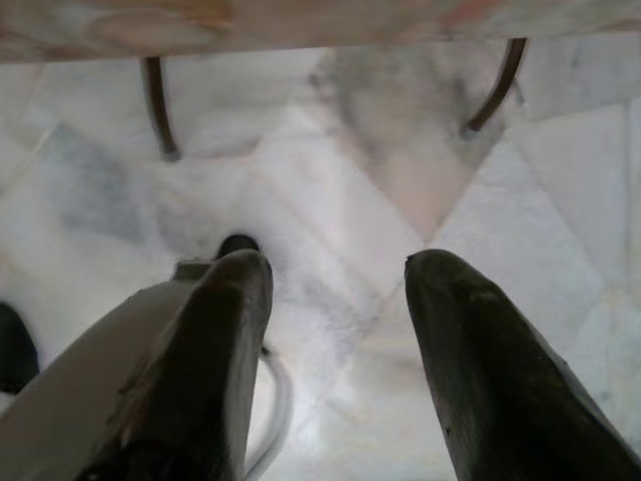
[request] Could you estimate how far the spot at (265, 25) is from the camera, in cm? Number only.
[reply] 31.6
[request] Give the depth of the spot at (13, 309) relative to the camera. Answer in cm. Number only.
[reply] 58.5
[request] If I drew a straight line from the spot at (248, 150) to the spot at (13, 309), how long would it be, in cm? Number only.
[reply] 41.5
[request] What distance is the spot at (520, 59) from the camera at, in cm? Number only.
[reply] 52.3
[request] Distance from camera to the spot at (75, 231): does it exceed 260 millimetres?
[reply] Yes
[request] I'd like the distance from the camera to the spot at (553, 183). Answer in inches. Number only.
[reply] 27.6
